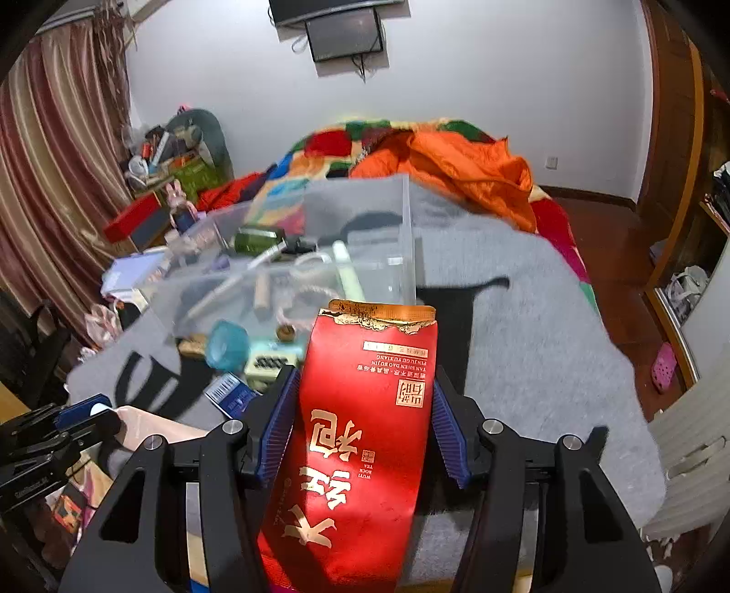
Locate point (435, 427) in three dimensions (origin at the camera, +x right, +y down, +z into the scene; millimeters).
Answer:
(28, 46, 95)

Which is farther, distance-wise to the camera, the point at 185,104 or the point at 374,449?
the point at 185,104

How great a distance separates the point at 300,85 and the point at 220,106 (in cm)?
58.2

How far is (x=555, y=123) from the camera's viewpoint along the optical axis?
3.902 ft

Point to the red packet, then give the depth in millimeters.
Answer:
(361, 438), 96 millimeters

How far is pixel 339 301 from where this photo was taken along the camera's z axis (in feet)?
0.433

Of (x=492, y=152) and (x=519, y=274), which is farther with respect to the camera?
(x=492, y=152)

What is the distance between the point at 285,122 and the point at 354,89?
489 millimetres

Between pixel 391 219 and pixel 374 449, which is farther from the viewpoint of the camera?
pixel 391 219

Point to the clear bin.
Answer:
(365, 237)

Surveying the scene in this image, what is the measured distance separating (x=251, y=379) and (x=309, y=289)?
7.3cm

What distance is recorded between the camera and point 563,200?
4.982 feet

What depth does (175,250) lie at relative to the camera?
10.43 inches

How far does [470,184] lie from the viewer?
0.401 m

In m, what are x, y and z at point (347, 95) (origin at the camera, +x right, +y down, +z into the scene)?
(-0.067, -1.229, 1.341)

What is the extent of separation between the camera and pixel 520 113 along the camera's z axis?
1222 millimetres

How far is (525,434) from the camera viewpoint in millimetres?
132

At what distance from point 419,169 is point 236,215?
335 millimetres

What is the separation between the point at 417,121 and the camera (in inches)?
55.76
